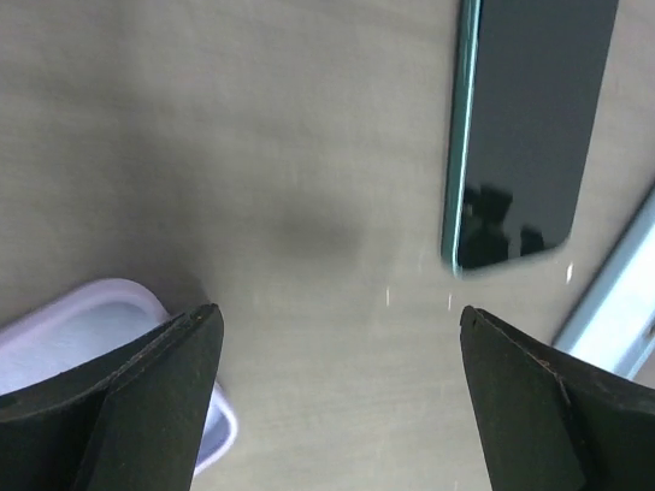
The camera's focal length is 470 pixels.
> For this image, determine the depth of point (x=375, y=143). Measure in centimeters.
16 centimeters
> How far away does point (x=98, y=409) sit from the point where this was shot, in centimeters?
8 centimeters
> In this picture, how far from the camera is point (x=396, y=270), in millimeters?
188 millimeters
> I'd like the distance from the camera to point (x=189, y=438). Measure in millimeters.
119 millimeters
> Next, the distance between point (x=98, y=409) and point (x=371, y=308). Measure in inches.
5 inches
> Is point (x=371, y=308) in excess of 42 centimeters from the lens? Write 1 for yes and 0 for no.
0
